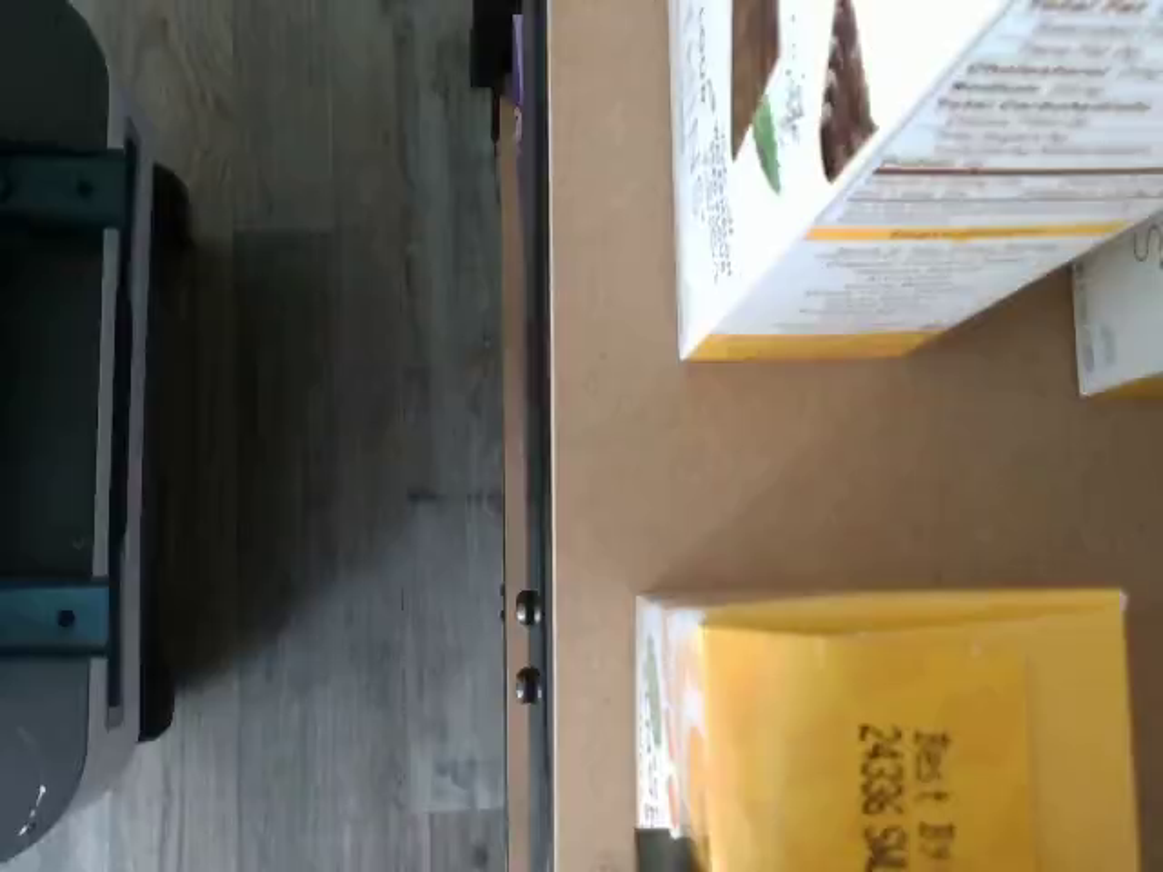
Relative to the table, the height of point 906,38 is 14.0 cm.
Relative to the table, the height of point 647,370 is 0.0 cm.
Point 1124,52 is 14.9 cm above the table.
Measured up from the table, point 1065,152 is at 12.4 cm.
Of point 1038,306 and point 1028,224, point 1038,306 is lower.
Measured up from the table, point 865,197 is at 10.9 cm.
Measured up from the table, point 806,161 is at 10.5 cm.
